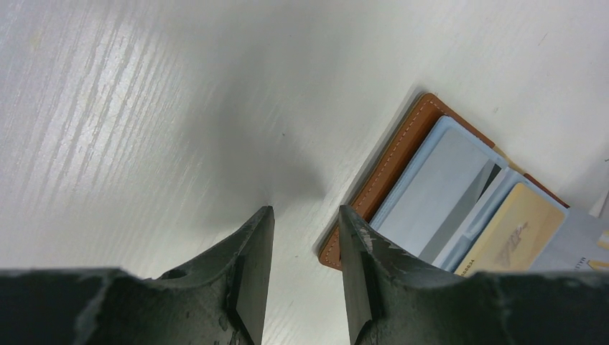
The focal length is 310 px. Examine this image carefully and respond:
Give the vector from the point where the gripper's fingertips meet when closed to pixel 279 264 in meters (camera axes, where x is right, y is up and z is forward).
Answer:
(-0.014, -0.029, 0.014)

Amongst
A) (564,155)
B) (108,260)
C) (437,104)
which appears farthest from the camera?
(564,155)

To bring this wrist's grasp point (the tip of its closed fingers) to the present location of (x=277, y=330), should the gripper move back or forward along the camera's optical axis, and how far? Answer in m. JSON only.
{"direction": "forward", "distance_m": 0.028}

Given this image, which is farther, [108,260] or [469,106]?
[469,106]

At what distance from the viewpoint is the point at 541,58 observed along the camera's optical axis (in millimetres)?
172

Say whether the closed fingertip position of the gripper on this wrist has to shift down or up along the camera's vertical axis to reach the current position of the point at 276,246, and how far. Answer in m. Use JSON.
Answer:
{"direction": "down", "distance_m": 0.019}

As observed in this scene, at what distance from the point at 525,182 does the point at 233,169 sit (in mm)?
172

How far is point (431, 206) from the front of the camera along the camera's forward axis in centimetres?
16.9

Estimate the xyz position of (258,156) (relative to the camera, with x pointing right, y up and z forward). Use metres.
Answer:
(-0.023, 0.008, 0.140)

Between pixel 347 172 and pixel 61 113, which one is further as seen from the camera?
pixel 347 172

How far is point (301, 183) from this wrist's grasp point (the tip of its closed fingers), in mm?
14

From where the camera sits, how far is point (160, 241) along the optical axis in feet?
0.457

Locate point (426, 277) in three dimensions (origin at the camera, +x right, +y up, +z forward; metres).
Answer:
(0.025, -0.023, 0.067)

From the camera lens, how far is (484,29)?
0.155 m

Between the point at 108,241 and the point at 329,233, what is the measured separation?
0.339 ft

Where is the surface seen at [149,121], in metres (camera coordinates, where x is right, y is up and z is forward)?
(-0.063, 0.021, 0.122)

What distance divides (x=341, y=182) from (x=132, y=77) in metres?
0.102

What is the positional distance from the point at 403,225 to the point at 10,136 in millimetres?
173

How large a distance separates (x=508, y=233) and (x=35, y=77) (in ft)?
0.817

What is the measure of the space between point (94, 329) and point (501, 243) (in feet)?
0.728

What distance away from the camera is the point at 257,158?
0.141m

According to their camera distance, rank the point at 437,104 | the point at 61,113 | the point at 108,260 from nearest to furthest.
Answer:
1. the point at 61,113
2. the point at 108,260
3. the point at 437,104

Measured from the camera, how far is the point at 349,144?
153 millimetres

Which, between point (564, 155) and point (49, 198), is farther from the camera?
point (564, 155)

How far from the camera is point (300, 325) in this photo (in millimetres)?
182

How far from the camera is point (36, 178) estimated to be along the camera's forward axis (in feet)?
0.382

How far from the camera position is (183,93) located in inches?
4.84
